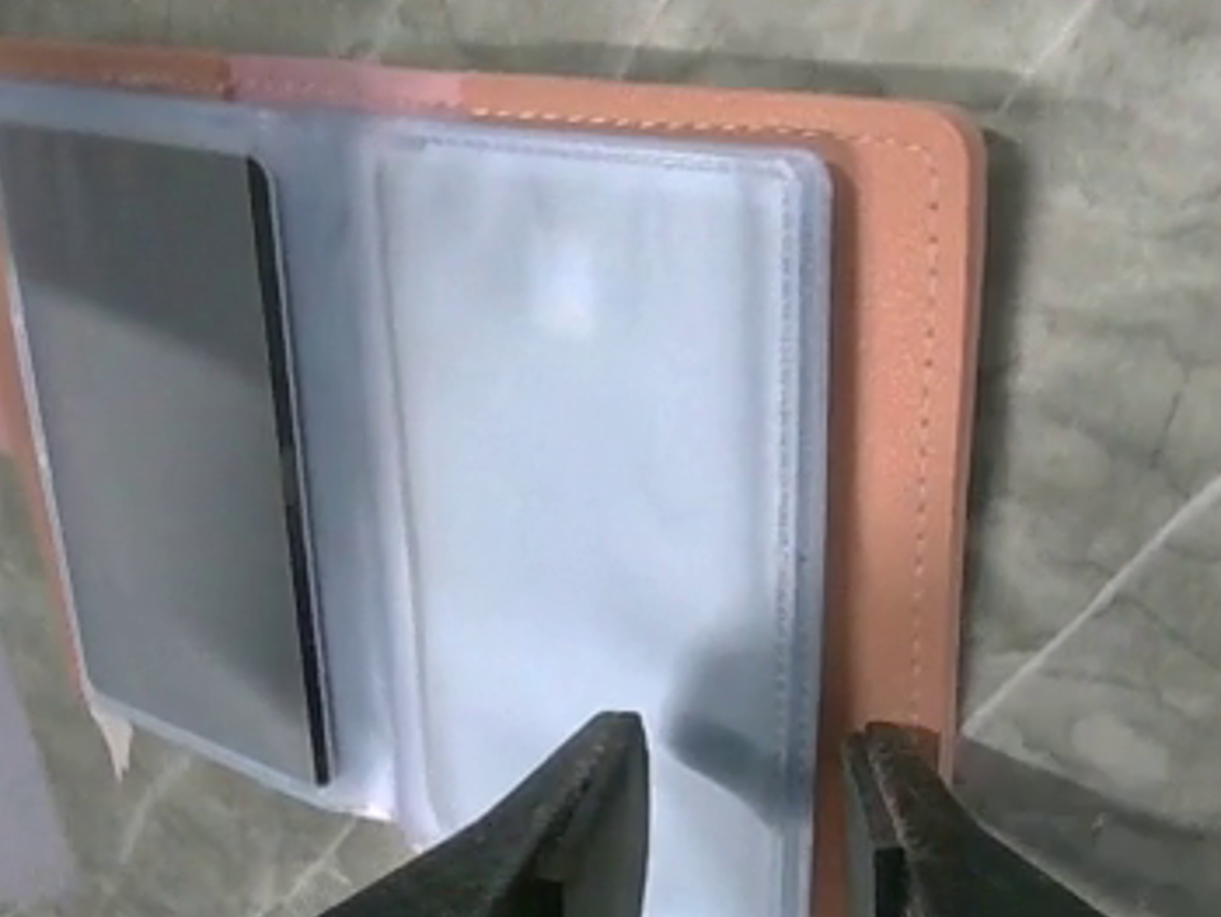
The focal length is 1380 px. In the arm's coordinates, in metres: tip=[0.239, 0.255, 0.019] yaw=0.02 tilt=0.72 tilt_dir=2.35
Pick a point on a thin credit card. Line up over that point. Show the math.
Thin credit card: at (148, 256)
Where the gripper would land: (771, 732)
Error right in the picture ≈ -0.090 m
Error up in the picture ≈ 0.045 m
Picture right, in the arm's axes = (cos(yaw), sin(yaw)) = (cos(0.02), sin(0.02)) = (1.000, 0.020)
Picture up, in the arm's axes = (-sin(yaw), cos(yaw)) = (-0.020, 1.000)
Move = error right × picture right + error up × picture up = -0.090 × (1.000, 0.020) + 0.045 × (-0.020, 1.000) = (-0.091, 0.043) m
Goal = tip + move = (0.239, 0.255) + (-0.091, 0.043) = (0.148, 0.298) m
Distance to move = √((-0.091)² + 0.043²) = 0.101 m
Lined up before moving (within 0.02 m)? 0.101 ≥ 0.02, so no
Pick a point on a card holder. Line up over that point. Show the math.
Card holder: at (549, 336)
Where the gripper would land: (771, 732)
Error right in the picture ≈ -0.027 m
Error up in the picture ≈ 0.041 m
Picture right, in the arm's axes = (cos(yaw), sin(yaw)) = (cos(0.02), sin(0.02)) = (1.000, 0.020)
Picture up, in the arm's axes = (-sin(yaw), cos(yaw)) = (-0.020, 1.000)
Move = error right × picture right + error up × picture up = -0.027 × (1.000, 0.020) + 0.041 × (-0.020, 1.000) = (-0.028, 0.040) m
Goal = tip + move = (0.239, 0.255) + (-0.028, 0.040) = (0.211, 0.295) m
Distance to move = √((-0.028)² + 0.040²) = 0.049 m
Lined up before moving (within 0.02 m)? 0.049 ≥ 0.02, so no
